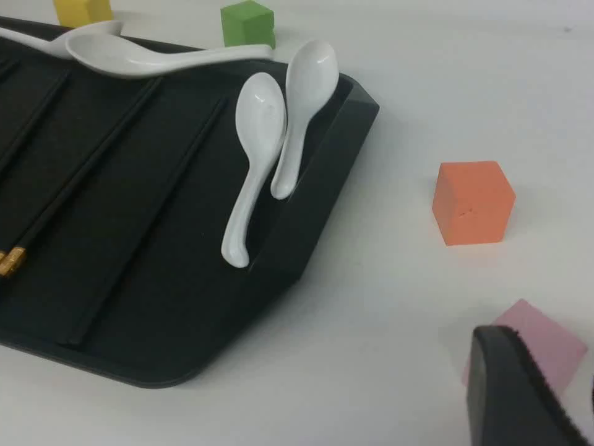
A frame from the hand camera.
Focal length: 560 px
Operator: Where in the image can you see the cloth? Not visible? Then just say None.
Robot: None
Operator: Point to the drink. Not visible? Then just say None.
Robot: None
Operator: i need the depth for the tray located at [171, 290]
Not visible? Then just say None.
Robot: Approx. 32.4cm
